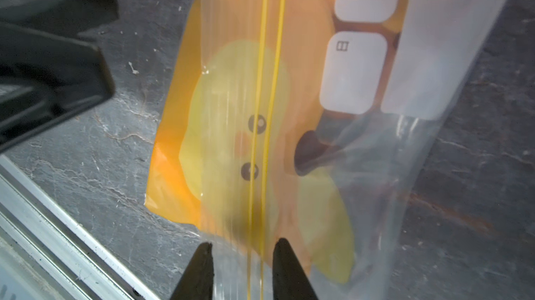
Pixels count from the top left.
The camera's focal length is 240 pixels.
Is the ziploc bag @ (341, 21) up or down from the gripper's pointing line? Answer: Up.
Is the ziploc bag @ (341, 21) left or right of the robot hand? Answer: Right.
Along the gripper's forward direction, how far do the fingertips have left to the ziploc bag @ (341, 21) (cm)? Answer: About 5.5cm.
